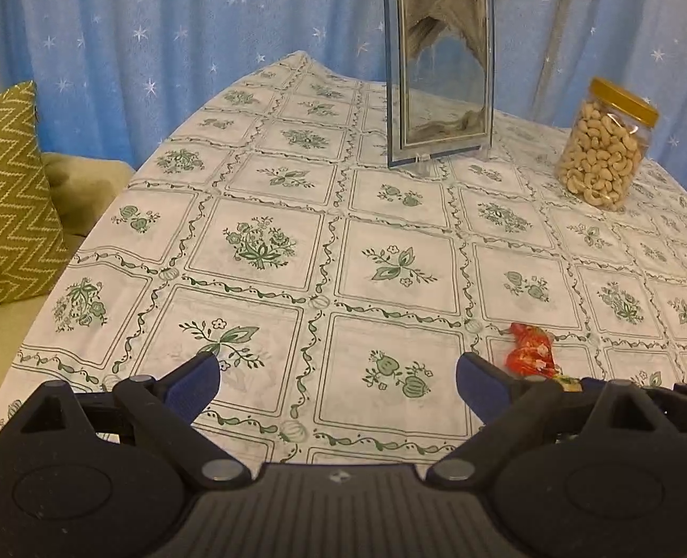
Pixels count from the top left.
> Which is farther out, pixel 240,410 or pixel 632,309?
pixel 632,309
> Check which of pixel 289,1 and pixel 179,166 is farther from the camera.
pixel 289,1
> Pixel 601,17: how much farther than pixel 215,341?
29.2 cm
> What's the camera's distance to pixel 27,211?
52.9 cm
